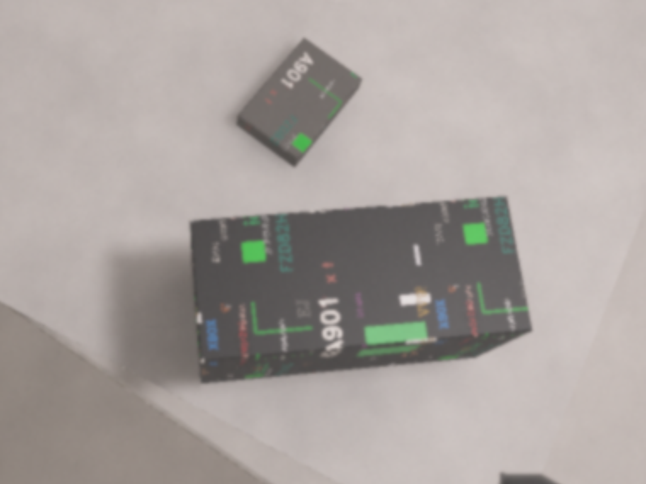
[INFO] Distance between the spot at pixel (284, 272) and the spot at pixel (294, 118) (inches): 4.9 inches
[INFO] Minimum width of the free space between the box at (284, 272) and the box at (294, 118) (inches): 2.0 inches
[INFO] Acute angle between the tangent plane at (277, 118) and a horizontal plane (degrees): 0 deg
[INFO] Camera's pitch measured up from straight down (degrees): 17 deg
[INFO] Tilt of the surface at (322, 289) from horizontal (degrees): 0 deg
